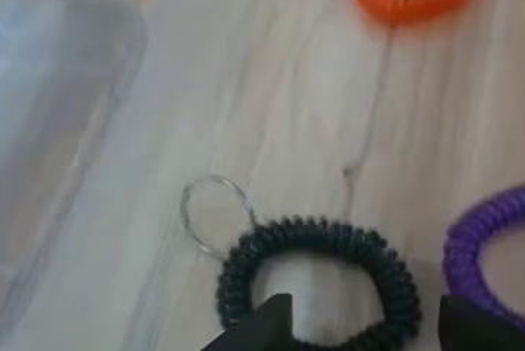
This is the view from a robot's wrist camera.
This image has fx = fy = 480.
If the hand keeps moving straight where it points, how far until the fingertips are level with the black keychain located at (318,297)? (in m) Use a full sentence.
The along-axis distance from the fingertips to the black keychain located at (318,297) works out to 0.028 m.

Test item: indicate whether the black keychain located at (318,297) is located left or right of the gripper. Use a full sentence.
Relative to my fingers, the black keychain located at (318,297) is on my left.

